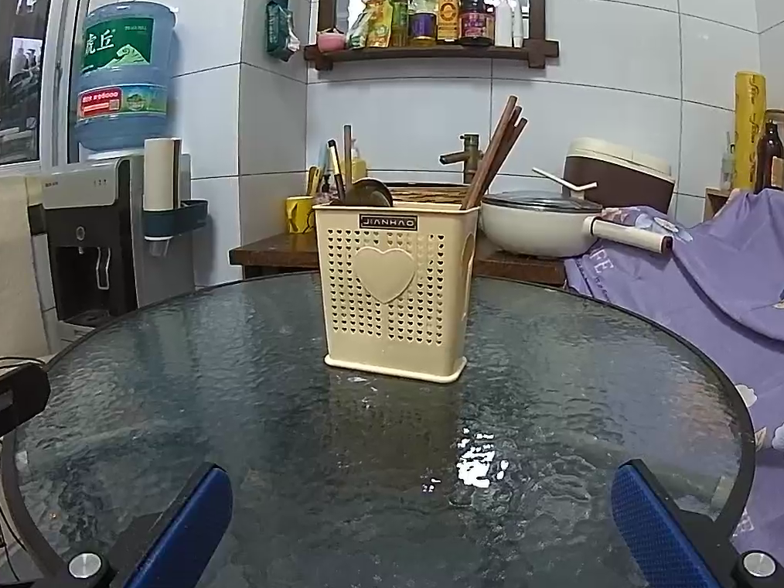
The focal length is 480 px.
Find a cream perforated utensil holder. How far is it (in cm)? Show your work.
Location: (396, 269)
Edge pixels: (382, 373), (396, 206)
Size in the image = sqrt((396 - 382)^2 + (373 - 206)^2) = 168 px
Physical size ≈ 15.7 cm
Distance from the camera = focal length * physical size / size in the image = 480 * 15.7 / 168 = 44.9 cm
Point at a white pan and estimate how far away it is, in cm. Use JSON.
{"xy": [525, 223], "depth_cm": 97.2}
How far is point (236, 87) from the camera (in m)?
1.036
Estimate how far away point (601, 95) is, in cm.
123.4
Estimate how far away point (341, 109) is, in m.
1.397
